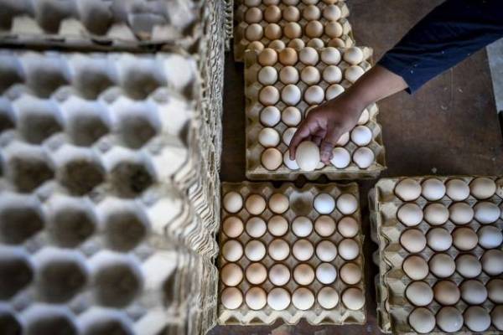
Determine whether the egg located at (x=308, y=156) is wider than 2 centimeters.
Yes

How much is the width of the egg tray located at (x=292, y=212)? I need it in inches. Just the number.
11.4

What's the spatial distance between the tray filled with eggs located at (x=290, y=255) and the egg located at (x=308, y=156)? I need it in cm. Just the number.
21.1

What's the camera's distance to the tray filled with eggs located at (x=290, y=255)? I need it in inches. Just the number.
45.9

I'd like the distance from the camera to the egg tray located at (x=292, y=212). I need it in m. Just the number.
1.195

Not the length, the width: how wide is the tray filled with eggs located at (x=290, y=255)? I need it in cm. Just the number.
29.3

